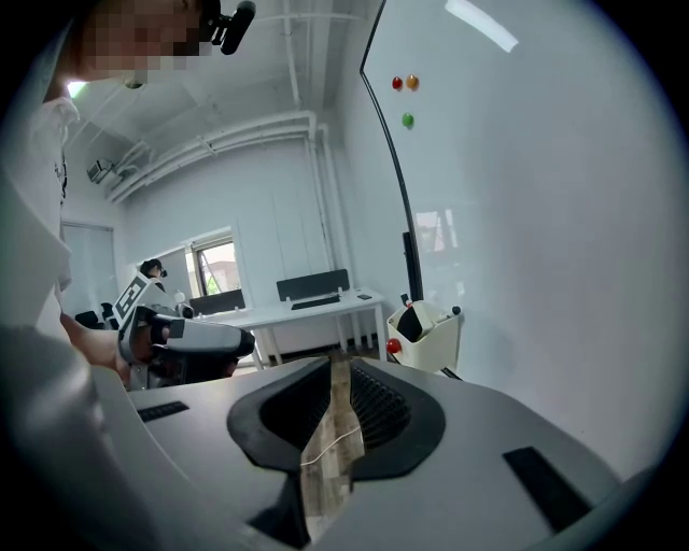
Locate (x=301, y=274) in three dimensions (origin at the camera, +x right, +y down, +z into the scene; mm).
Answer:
(-493, -30, 1895)

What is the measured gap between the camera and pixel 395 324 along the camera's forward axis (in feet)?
1.13

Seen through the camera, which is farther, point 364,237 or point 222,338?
point 364,237

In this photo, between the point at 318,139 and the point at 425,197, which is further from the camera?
the point at 318,139

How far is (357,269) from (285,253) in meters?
0.89

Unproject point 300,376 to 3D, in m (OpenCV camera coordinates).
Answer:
(-0.024, 0.055, 0.081)

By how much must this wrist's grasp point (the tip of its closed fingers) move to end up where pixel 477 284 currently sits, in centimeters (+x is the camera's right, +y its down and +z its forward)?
(21.1, -4.2, 10.0)

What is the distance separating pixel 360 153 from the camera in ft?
4.58

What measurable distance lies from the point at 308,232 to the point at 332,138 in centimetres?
136.9

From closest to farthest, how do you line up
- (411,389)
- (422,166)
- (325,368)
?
(411,389) → (325,368) → (422,166)

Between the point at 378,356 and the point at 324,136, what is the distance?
2818 mm

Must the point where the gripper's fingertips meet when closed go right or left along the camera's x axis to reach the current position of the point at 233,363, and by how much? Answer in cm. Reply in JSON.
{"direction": "left", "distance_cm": 10.6}

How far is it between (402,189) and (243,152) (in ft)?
7.99

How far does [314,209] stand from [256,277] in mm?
1076

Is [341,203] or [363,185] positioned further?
[341,203]

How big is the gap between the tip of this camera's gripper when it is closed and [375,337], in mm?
2117

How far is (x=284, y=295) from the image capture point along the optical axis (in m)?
1.78

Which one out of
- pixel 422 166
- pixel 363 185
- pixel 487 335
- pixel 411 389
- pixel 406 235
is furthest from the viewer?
pixel 363 185

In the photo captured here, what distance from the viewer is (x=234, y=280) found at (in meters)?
1.96

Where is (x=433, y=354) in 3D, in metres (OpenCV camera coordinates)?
(0.160, 0.138, 0.252)

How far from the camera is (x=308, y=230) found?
6.155 ft

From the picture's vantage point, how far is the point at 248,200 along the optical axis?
67.95 inches

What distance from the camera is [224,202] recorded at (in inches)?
65.94

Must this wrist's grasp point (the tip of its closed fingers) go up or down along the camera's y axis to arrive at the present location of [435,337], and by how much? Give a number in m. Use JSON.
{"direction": "down", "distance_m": 0.050}

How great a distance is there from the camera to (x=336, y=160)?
1.84m

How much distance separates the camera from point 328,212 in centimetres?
189.8

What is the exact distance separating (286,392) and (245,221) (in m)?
2.17
